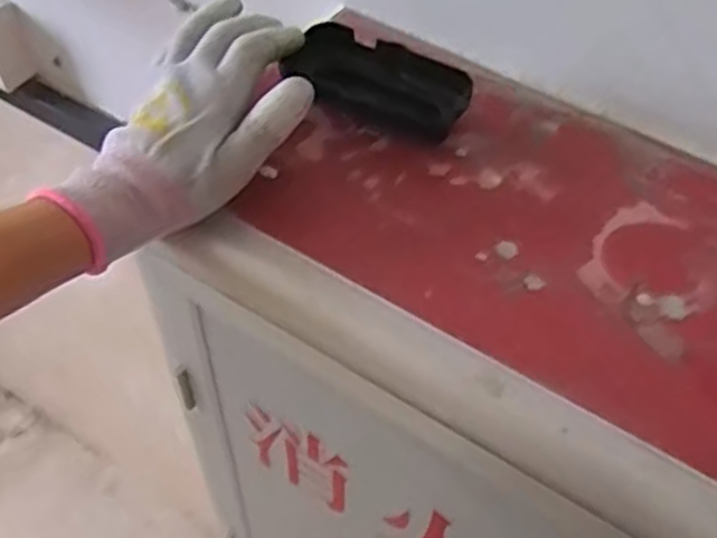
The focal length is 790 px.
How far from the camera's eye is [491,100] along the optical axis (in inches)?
18.42

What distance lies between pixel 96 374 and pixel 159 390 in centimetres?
14.1

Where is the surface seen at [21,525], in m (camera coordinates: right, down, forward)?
(-0.692, 0.527, 1.656)

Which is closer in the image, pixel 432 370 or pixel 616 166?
pixel 432 370

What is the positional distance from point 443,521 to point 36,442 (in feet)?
4.97

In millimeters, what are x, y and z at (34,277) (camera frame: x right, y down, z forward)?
(-139, 4, 346)

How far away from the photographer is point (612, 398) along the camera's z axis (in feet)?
1.16

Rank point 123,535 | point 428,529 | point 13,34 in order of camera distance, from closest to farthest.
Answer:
1. point 428,529
2. point 13,34
3. point 123,535

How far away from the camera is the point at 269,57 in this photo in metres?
0.41

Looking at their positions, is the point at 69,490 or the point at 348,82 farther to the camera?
the point at 69,490

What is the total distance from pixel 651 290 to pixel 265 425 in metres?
0.25

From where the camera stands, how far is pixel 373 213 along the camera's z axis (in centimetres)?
41.0

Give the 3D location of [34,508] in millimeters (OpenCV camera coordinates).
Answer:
(-674, 498, 1674)

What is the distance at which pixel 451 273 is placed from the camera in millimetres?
390

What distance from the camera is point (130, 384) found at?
5.697 ft

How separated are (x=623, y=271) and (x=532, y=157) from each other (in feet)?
0.28

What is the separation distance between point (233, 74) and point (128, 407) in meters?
1.47

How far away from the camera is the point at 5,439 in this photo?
1726mm

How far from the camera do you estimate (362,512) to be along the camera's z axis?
0.51 meters

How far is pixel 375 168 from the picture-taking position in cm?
42.9

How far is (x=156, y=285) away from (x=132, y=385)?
1353 mm

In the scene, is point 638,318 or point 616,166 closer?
point 638,318

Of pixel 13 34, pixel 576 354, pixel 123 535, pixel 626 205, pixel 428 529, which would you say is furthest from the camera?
pixel 123 535
